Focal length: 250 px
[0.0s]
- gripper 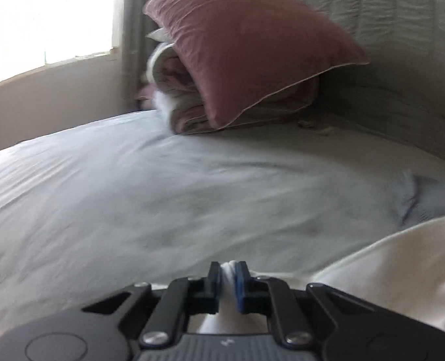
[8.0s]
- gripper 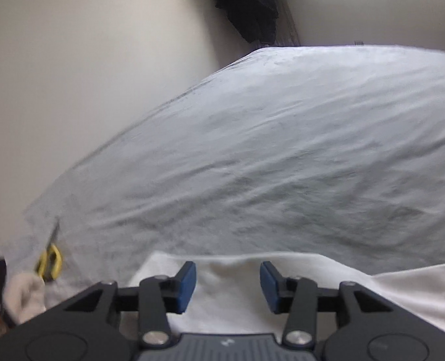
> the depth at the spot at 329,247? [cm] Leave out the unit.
19.5
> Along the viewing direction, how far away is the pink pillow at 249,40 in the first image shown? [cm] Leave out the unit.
43.6
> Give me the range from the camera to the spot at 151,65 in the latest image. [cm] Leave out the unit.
146.0
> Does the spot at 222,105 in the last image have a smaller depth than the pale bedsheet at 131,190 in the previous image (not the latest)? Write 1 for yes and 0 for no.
0
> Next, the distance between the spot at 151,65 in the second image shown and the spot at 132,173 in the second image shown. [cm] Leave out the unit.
126.7
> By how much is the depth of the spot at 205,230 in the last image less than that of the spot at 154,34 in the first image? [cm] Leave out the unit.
55.6
